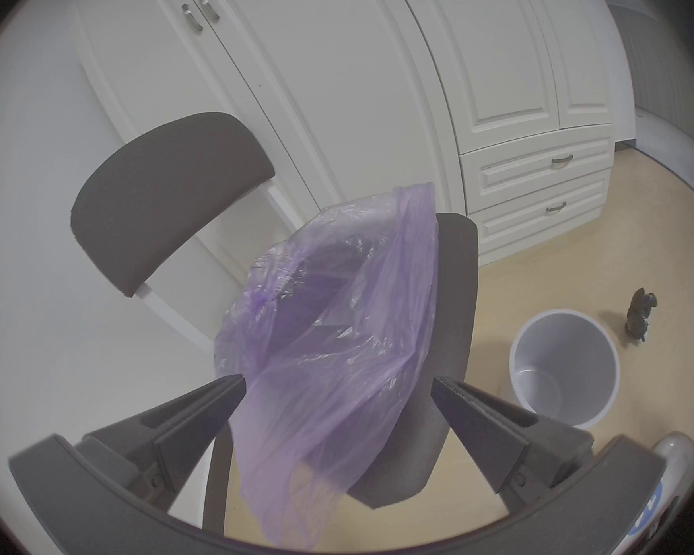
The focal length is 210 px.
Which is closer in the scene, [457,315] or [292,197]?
[457,315]

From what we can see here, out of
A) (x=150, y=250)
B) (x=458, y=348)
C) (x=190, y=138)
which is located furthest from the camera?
(x=190, y=138)

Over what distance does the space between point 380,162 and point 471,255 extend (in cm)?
34.6

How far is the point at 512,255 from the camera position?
687 millimetres

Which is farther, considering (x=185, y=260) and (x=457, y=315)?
(x=185, y=260)

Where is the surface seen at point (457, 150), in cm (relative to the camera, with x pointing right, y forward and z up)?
(29.0, 44.8, 32.9)

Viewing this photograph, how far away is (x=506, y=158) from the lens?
44.4 centimetres

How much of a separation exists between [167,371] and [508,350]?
1.050m

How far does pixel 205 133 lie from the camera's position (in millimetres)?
285

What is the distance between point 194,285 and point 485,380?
1044 millimetres

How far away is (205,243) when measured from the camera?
0.580 m

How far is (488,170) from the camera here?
1.545 feet

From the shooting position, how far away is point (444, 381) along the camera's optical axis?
3.32 inches

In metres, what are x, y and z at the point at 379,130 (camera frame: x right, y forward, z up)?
(0.078, 0.416, 0.340)

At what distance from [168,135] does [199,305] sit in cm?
67.1

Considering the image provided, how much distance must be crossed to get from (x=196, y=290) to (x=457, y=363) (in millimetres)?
892

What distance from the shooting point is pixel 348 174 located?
0.485 m

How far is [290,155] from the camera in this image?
442 mm

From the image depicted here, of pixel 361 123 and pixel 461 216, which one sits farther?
pixel 361 123

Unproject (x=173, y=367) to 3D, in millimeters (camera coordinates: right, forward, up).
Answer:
(-574, 519, -304)

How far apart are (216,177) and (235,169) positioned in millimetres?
43

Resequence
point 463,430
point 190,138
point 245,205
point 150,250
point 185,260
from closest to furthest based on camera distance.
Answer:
point 463,430, point 150,250, point 190,138, point 245,205, point 185,260

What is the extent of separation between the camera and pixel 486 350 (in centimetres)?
52.0
